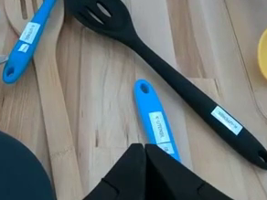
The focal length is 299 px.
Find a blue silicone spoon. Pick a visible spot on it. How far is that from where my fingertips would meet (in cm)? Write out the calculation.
Where the fingertips would meet: pixel (145, 156), depth ≈ 10.9 cm
Blue silicone spoon: pixel (155, 130), depth ≈ 25.2 cm
Ahead = object depth − fingertip depth = 25.2 − 10.9 = 14.3 cm
Right of the fingertips ≈ 2.3 cm
Down from the fingertips ≈ 0.2 cm
Straight-line distance = √(ahead² + right² + down²) = √(14.3² + 2.3² + 0.2²) = 14.5 cm
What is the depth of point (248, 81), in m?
0.310
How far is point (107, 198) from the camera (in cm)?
6.5
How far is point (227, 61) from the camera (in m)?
0.320
